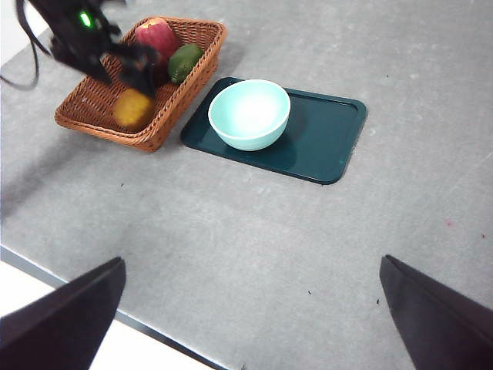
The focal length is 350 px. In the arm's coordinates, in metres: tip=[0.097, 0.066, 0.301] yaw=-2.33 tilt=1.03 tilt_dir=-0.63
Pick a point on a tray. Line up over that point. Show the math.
Tray: at (323, 139)
Where the gripper would land: below the picture
Gap right in the picture: about 0.051 m
Gap up in the picture: about 0.316 m
Picture right, in the arm's axes = (cos(yaw), sin(yaw)) = (cos(-2.33), sin(-2.33)) = (-0.688, -0.725)
Picture up, in the arm's axes = (-sin(yaw), cos(yaw)) = (0.725, -0.688)
Move = gap right * picture right + gap up * picture up = 0.051 * (-0.688, -0.725) + 0.316 * (0.725, -0.688) = (0.194, -0.254) m
Goal = tip + move = (0.097, 0.066) + (0.194, -0.254) = (0.291, -0.188) m
Distance to move = sqrt(0.194^2 + (-0.254)^2) = 0.320 m
Lined up to begin with (within 0.02 m)? 0.320 >= 0.02, so no
